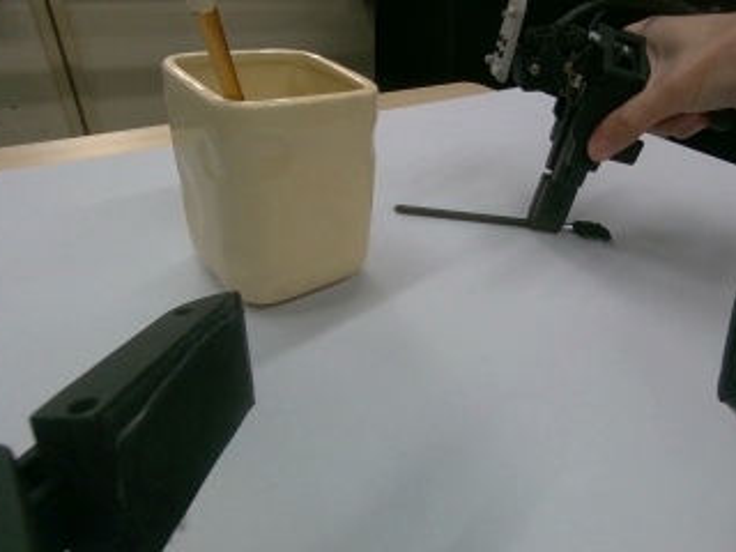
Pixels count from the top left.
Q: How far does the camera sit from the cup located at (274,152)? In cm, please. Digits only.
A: 21.2
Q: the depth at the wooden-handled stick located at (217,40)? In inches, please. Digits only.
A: 7.1
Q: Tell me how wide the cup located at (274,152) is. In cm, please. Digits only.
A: 9.6
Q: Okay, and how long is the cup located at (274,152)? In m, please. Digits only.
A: 0.135
